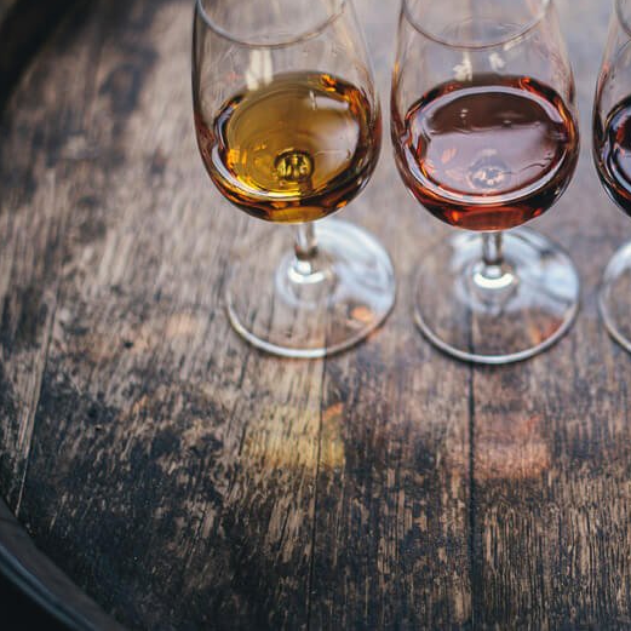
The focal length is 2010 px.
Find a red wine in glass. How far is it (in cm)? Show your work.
Pixel: (487, 150)
Endpoints: (397, 160), (577, 141)
Span in the image = √((577 − 397)² + (160 − 141)²) = 181 px
True span ≈ 6.2 cm
Depth = focal length × true span / span in the image = 2010 × 6.2 / 181 = 68.9 cm
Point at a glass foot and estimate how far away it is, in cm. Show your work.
Pixel: (311, 293)
Endpoints: (227, 315), (394, 271)
Span in the image = √((394 − 227)² + (315 − 271)²) = 173 px
True span ≈ 6.3 cm
Depth = focal length × true span / span in the image = 2010 × 6.3 / 173 = 73.2 cm
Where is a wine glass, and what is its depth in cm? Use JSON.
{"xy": [485, 150], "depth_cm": 69.3}
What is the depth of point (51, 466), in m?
0.676
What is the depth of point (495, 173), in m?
0.690
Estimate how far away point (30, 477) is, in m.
0.673
